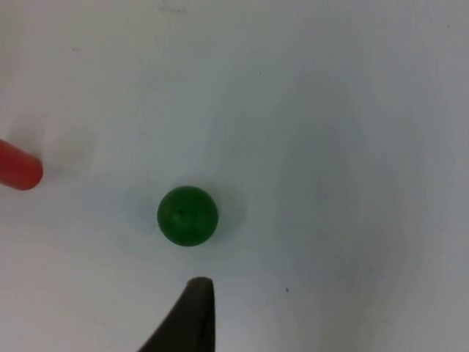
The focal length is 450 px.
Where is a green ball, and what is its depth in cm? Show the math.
Location: (188, 214)
Edge pixels: (166, 194), (209, 237)
Size in pixels = sqrt((209 - 166)**2 + (237 - 194)**2) = 61 px
Physical size ~ 4.4 cm
Depth = focal length * physical size / size in pixels = 450 * 4.4 / 61 = 32.5 cm
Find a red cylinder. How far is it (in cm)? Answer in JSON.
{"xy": [18, 169], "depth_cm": 32.7}
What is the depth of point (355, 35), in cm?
38.4
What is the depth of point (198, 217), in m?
0.317
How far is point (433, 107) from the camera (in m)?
0.366
